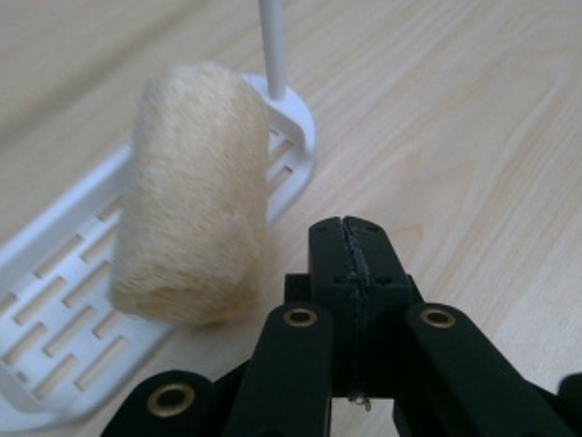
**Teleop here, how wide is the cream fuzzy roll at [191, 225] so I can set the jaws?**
Approximately 0.044 m.

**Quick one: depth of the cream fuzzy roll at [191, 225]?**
Approximately 0.120 m.

